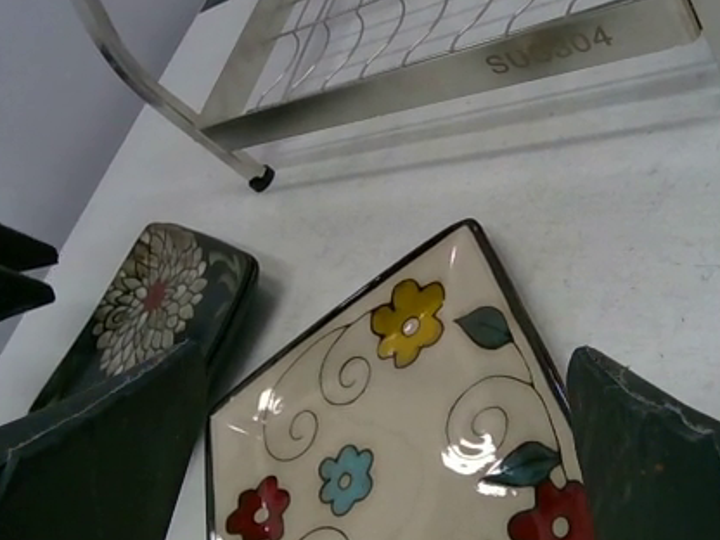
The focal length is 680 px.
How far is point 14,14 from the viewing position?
2.721ft

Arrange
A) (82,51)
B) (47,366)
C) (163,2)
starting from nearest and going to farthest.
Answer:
(47,366) < (82,51) < (163,2)

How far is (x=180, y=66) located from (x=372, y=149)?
48.4 centimetres

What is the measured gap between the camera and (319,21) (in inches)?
25.38

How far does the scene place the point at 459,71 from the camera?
350 millimetres

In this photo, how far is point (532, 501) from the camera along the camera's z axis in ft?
0.87

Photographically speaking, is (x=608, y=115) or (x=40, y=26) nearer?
(x=608, y=115)

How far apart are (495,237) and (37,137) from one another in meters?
0.68

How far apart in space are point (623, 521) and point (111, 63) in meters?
0.47

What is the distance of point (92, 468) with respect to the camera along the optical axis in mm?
100

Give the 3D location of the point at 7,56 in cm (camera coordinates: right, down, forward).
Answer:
(-41.0, -25.0, 82.7)

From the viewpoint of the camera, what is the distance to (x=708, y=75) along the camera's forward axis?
324 millimetres

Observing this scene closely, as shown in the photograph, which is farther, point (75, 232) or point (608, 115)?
point (75, 232)

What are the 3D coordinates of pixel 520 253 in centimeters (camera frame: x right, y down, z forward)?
(8.4, -0.9, 35.1)

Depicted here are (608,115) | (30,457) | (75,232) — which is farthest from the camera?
(75,232)

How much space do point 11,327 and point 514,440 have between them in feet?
2.38

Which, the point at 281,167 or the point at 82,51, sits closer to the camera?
the point at 281,167

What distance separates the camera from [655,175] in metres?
0.32

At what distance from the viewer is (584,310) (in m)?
0.31

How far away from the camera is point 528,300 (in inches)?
13.06

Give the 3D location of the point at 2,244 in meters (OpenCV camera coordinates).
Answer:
(-0.279, -0.019, 0.552)

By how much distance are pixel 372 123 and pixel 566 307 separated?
246 mm

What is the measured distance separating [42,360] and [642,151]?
2.005ft
